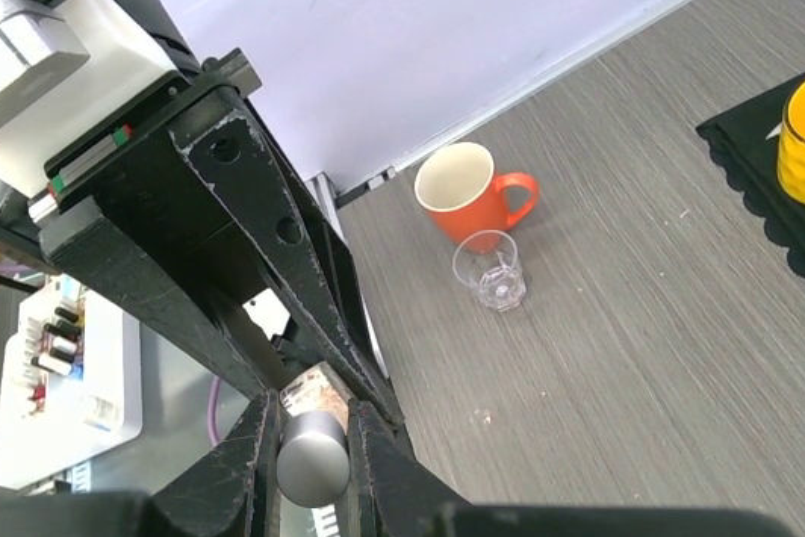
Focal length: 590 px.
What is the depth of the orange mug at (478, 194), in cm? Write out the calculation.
Actual size ≈ 11.2 cm
Opposite edges: (436, 152), (511, 227)
Apparent size = √((511 − 436)² + (227 − 152)²) = 106 px
Distance from the camera = focal length × actual size / apparent size = 590 × 11.2 / 106 = 62.3 cm
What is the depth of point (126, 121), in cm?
16.9
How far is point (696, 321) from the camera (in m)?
0.52
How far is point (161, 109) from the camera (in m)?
0.16
